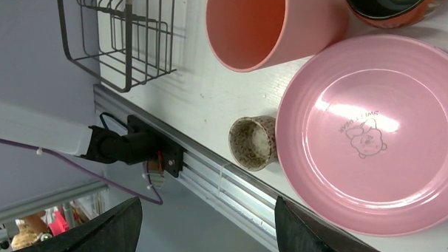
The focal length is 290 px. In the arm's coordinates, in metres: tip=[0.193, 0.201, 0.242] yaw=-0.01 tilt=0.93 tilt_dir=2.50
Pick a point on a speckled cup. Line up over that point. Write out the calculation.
Speckled cup: pixel (253, 149)
Going straight down, the gripper lands at: (380, 129)
Offset right in the image ≈ -0.161 m
Offset up in the image ≈ -0.059 m
Image right, in the arm's axes = (cos(yaw), sin(yaw)) = (cos(-0.01), sin(-0.01)) = (1.000, -0.010)
Image up, in the arm's axes = (-sin(yaw), cos(yaw)) = (0.010, 1.000)
Move = offset right × image right + offset up × image up = -0.161 × (1.000, -0.010) + (-0.059) × (0.010, 1.000) = (-0.162, -0.057) m
Target = tip + move = (0.193, 0.201) + (-0.162, -0.057) = (0.031, 0.144) m
Length of the move = √((-0.162)² + (-0.057)²) = 0.172 m
Lined up before moving (within 0.02 m)? 0.172 ≥ 0.02, so no
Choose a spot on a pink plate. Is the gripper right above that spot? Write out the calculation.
Pink plate: pixel (361, 127)
Going straight down, the gripper lands at: (380, 129)
Offset right in the image ≈ -0.019 m
Offset up in the image ≈ -0.001 m
Image right, in the arm's axes = (cos(yaw), sin(yaw)) = (cos(-0.01), sin(-0.01)) = (1.000, -0.010)
Image up, in the arm's axes = (-sin(yaw), cos(yaw)) = (0.010, 1.000)
Move = offset right × image right + offset up × image up = -0.019 × (1.000, -0.010) + (-0.001) × (0.010, 1.000) = (-0.019, -0.001) m
Target = tip + move = (0.193, 0.201) + (-0.019, -0.001) = (0.174, 0.200) m
Length of the move = √((-0.019)² + (-0.001)²) = 0.019 m
Lined up (within 0.02 m)? 0.019 < 0.02, so yes
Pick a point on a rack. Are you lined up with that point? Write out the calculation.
Rack: pixel (126, 12)
Going straight down, the gripper lands at: (380, 129)
Offset right in the image ≈ -0.288 m
Offset up in the image ≈ 0.121 m
Image right, in the arm's axes = (cos(yaw), sin(yaw)) = (cos(-0.01), sin(-0.01)) = (1.000, -0.010)
Image up, in the arm's axes = (-sin(yaw), cos(yaw)) = (0.010, 1.000)
Move = offset right × image right + offset up × image up = -0.288 × (1.000, -0.010) + 0.121 × (0.010, 1.000) = (-0.287, 0.124) m
Target = tip + move = (0.193, 0.201) + (-0.287, 0.124) = (-0.094, 0.325) m
Length of the move = √((-0.287)² + 0.124²) = 0.313 m
Lined up (within 0.02 m)? 0.313 ≥ 0.02, so no
